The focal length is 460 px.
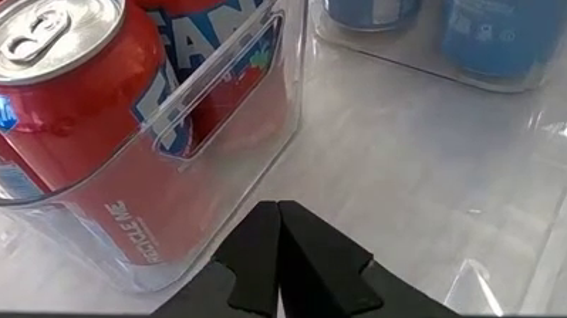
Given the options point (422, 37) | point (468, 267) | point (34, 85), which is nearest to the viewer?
point (34, 85)

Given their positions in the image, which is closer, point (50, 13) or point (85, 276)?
point (50, 13)

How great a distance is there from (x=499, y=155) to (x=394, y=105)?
0.060 meters

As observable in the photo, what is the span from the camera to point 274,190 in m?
0.241

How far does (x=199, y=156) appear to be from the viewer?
7.40 inches

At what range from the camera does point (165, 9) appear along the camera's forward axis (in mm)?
169

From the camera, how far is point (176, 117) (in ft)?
0.501

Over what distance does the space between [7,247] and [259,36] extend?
177 mm

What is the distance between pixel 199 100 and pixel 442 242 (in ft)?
0.421

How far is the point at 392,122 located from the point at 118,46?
166mm

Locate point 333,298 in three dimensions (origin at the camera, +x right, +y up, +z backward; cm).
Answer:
(0.7, -2.0, -6.6)

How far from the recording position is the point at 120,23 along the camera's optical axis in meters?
0.136

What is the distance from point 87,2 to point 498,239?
19.4cm

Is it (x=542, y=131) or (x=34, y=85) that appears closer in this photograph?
(x=34, y=85)

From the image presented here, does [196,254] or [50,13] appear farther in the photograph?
[196,254]

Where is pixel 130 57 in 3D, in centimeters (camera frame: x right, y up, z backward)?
(-4.8, 3.1, -13.8)

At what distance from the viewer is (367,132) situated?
10.11 inches

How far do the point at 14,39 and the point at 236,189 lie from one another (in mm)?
132

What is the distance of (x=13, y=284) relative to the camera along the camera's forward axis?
22.3 centimetres

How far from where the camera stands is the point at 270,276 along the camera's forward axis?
0.226 feet

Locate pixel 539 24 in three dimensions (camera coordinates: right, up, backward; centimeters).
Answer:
(12.8, 6.8, -24.1)

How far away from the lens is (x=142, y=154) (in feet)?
0.483

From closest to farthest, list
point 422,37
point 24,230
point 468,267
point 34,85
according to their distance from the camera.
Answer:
point 34,85 < point 468,267 < point 24,230 < point 422,37
